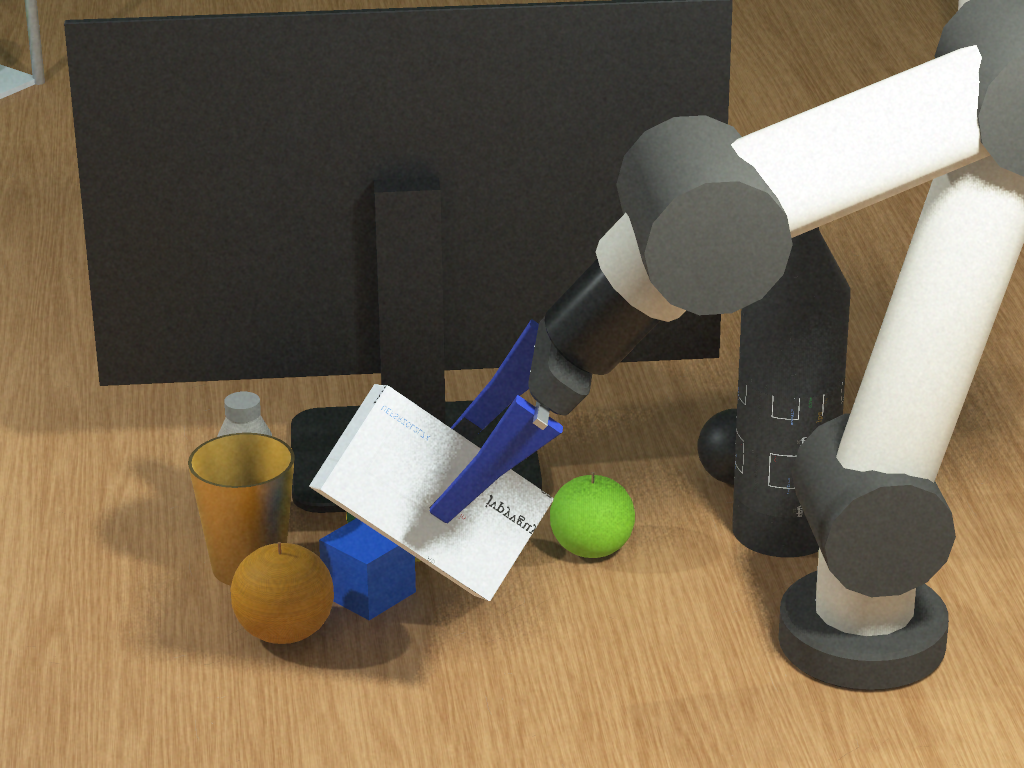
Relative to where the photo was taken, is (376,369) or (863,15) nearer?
(376,369)

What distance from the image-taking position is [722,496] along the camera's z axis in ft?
7.46

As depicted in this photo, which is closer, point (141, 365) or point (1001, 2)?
point (1001, 2)

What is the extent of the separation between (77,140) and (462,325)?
14.54 inches

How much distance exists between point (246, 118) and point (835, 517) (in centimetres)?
59.9

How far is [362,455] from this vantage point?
1.92m

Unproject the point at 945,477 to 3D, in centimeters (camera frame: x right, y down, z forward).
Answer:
(38.4, 8.3, 229.9)

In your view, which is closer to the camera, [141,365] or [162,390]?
[141,365]

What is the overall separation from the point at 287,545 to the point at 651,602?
30.4cm

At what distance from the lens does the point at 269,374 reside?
227.4 cm

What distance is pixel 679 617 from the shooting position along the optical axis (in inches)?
83.21

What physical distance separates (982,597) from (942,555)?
173mm

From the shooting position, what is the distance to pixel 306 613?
80.63 inches

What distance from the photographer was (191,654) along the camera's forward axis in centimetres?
207.3

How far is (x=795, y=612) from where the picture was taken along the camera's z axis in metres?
2.06

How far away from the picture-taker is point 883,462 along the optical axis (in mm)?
1956

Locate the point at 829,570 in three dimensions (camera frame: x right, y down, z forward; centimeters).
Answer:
(24.1, 14.2, 197.2)
